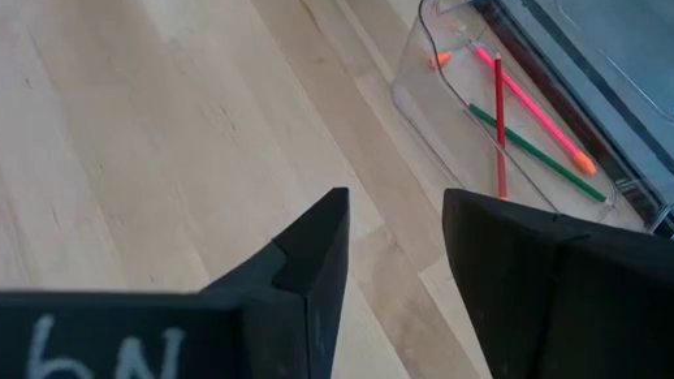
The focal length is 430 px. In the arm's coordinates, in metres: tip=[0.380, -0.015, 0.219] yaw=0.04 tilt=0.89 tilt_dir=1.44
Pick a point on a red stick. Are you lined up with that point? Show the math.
Red stick: at (500, 124)
Where the gripper would land if it went straight down: (305, 321)
Offset right in the picture ≈ 0.182 m
Offset up in the picture ≈ 0.185 m
Picture right, in the arm's axes = (cos(yaw), sin(yaw)) = (cos(0.04), sin(0.04)) = (0.999, 0.040)
Picture up, in the arm's axes = (-sin(yaw), cos(yaw)) = (-0.040, 0.999)
Move = offset right × picture right + offset up × picture up = 0.182 × (0.999, 0.040) + 0.185 × (-0.040, 0.999) = (0.174, 0.192) m
New position = tip + move = (0.380, -0.015) + (0.174, 0.192) = (0.554, 0.177) m
Length of the move = √(0.174² + 0.192²) = 0.259 m
Lined up (within 0.02 m)? 0.259 ≥ 0.02, so no
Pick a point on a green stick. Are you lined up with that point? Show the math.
Green stick: at (538, 155)
Where the gripper would land if it went straight down: (305, 321)
Offset right in the picture ≈ 0.221 m
Offset up in the picture ≈ 0.157 m
Picture right, in the arm's axes = (cos(yaw), sin(yaw)) = (cos(0.04), sin(0.04)) = (0.999, 0.040)
Picture up, in the arm's axes = (-sin(yaw), cos(yaw)) = (-0.040, 0.999)
Move = offset right × picture right + offset up × picture up = 0.221 × (0.999, 0.040) + 0.157 × (-0.040, 0.999) = (0.214, 0.166) m
New position = tip + move = (0.380, -0.015) + (0.214, 0.166) = (0.594, 0.151) m
Length of the move = √(0.214² + 0.166²) = 0.271 m
Lined up (within 0.02 m)? 0.271 ≥ 0.02, so no
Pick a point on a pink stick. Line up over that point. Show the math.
Pink stick: at (531, 107)
Where the gripper would land if it went straight down: (305, 321)
Offset right in the picture ≈ 0.223 m
Offset up in the picture ≈ 0.211 m
Picture right, in the arm's axes = (cos(yaw), sin(yaw)) = (cos(0.04), sin(0.04)) = (0.999, 0.040)
Picture up, in the arm's axes = (-sin(yaw), cos(yaw)) = (-0.040, 0.999)
Move = offset right × picture right + offset up × picture up = 0.223 × (0.999, 0.040) + 0.211 × (-0.040, 0.999) = (0.214, 0.220) m
New position = tip + move = (0.380, -0.015) + (0.214, 0.220) = (0.594, 0.205) m
Length of the move = √(0.214² + 0.220²) = 0.307 m
Lined up to begin with (within 0.02 m)? 0.307 ≥ 0.02, so no
